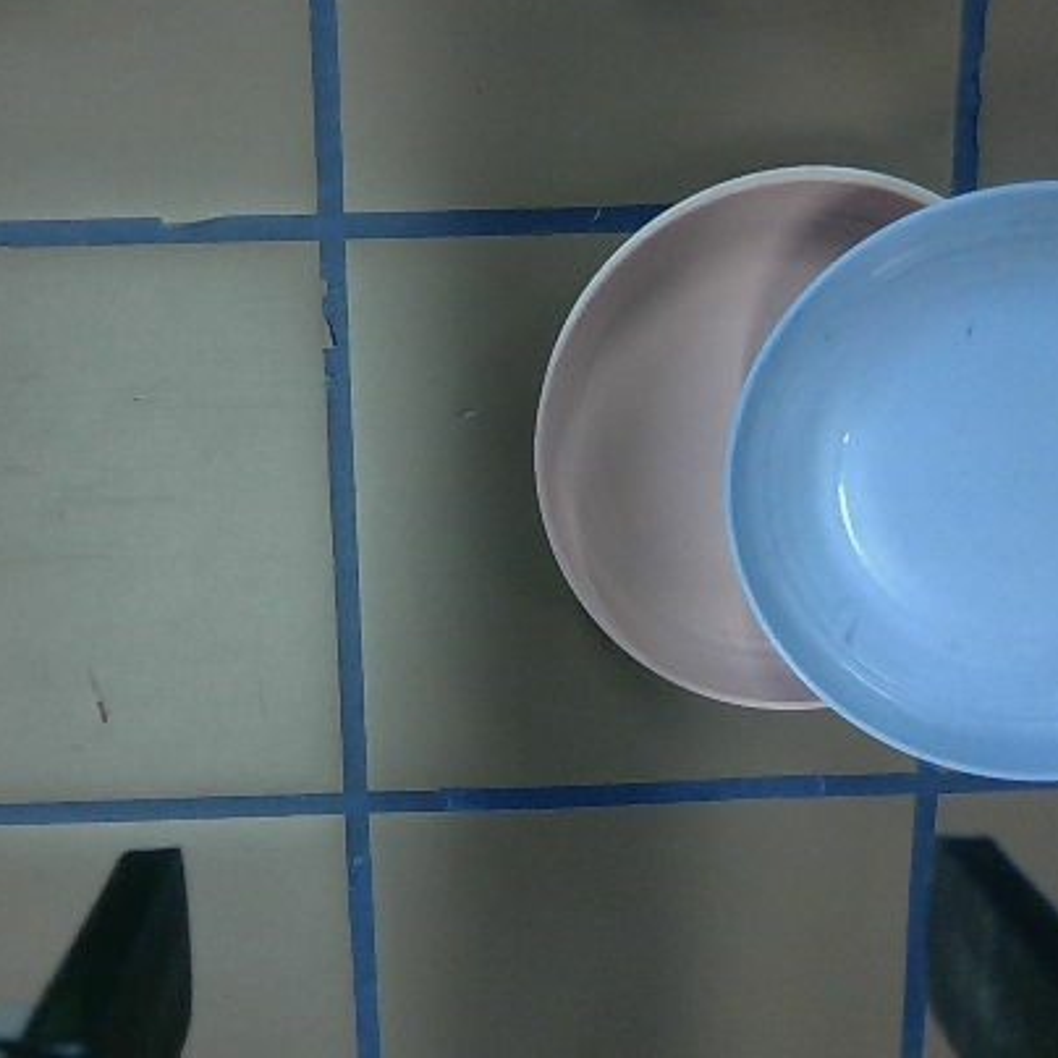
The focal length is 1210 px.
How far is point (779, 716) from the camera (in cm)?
51.3
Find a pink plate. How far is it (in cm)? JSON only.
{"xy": [666, 331], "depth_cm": 47.0}
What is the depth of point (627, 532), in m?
0.482
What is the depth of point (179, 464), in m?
0.484
